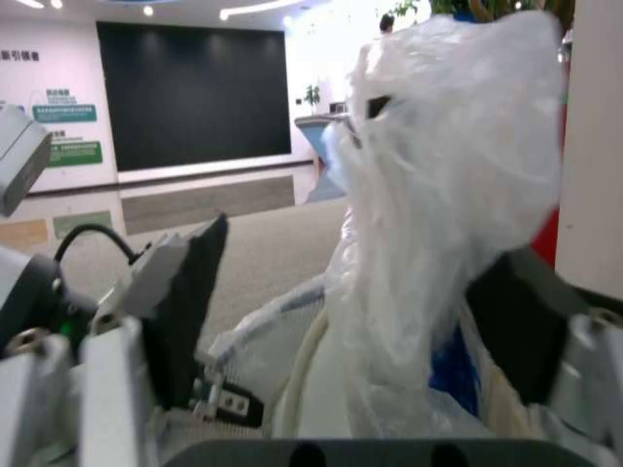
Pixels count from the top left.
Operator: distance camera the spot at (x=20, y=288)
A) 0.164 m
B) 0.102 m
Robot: A
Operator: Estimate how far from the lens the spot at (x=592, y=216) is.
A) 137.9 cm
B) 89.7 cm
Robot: B
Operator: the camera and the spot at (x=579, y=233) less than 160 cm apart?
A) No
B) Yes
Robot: B
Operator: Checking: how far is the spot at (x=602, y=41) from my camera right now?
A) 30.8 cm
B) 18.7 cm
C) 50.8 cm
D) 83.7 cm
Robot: D
